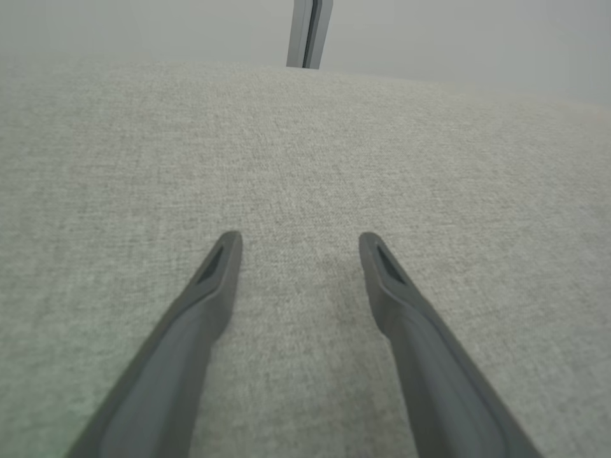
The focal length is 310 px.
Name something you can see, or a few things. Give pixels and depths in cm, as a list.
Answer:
- grey post (309,32): 52.8 cm

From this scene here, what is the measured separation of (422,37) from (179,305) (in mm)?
655

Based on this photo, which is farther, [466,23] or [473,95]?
[466,23]

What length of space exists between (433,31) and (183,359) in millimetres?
674

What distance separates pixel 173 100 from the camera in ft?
0.574

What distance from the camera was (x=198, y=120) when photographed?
0.532ft

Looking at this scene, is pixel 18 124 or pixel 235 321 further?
pixel 18 124

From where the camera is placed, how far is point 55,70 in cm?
18.7

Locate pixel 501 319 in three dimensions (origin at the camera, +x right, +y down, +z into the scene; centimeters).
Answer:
(6.9, 3.2, 10.7)

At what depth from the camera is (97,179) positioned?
12.2cm

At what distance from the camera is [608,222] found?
158mm

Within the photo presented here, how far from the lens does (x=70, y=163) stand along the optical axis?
0.413 feet

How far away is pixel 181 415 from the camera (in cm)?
6.3

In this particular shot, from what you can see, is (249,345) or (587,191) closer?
(249,345)

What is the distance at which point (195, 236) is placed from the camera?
11.0cm

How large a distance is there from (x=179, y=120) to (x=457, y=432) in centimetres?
16.8

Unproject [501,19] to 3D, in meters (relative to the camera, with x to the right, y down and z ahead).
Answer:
(0.368, -0.394, 0.548)

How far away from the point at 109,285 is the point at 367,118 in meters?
0.166
